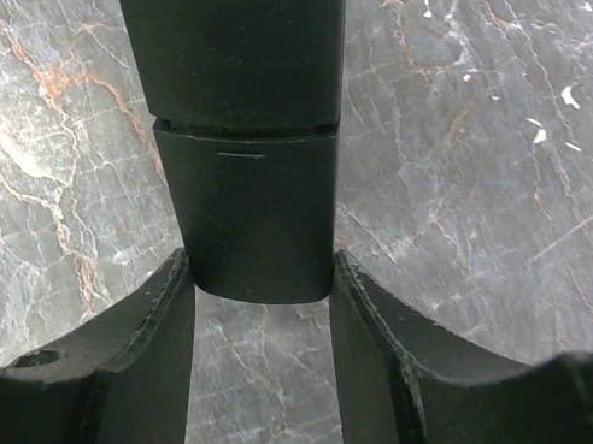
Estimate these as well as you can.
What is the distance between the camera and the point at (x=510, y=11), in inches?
9.1

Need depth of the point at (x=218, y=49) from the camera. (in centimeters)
8.7

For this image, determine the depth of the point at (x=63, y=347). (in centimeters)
7.9

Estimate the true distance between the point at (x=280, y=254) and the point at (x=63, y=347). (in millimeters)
59

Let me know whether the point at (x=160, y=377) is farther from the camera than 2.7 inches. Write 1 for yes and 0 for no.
1

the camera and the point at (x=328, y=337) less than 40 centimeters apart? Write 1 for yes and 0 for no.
1

